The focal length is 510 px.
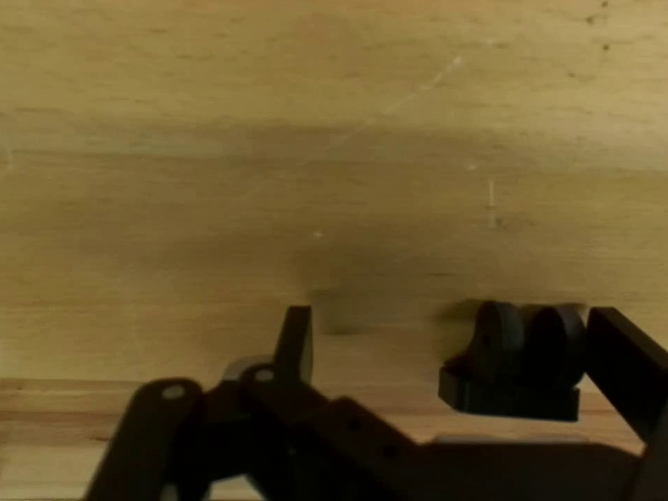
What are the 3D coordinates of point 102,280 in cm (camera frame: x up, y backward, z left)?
(-0.9, -15.9, 7.0)

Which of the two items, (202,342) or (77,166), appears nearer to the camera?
(77,166)

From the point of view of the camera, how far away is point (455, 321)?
166 mm

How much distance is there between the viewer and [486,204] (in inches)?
5.34

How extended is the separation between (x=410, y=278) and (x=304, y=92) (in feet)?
0.21

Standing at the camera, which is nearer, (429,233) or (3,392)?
(429,233)

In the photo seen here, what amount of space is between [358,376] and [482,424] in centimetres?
6.0

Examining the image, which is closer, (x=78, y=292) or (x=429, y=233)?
(x=429, y=233)

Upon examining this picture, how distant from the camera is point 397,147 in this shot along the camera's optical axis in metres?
0.13

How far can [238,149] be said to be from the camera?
0.13 m

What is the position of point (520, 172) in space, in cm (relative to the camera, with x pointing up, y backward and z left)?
(2.0, -12.9, -4.8)

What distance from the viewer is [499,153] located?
0.13 meters

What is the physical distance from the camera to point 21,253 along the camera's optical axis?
0.15 meters

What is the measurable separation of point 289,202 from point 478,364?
79 millimetres

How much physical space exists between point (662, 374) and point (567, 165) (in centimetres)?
5.6

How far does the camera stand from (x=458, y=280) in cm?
15.3

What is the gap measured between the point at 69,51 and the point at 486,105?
94 mm

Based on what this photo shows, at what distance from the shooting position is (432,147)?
12.5 cm

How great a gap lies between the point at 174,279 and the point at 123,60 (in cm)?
6.6

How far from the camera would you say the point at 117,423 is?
0.21m

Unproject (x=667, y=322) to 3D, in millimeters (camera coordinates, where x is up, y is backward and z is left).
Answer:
(-24, -163, -109)

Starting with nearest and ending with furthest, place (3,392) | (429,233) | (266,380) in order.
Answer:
1. (266,380)
2. (429,233)
3. (3,392)

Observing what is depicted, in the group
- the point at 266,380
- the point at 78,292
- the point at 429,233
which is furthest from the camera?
the point at 78,292
